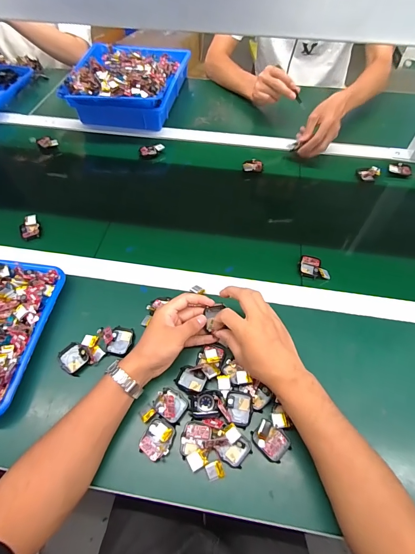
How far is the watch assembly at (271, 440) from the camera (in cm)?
41.4
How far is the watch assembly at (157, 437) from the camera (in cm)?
41.9
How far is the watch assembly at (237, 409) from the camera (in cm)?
43.4
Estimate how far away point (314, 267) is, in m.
0.571
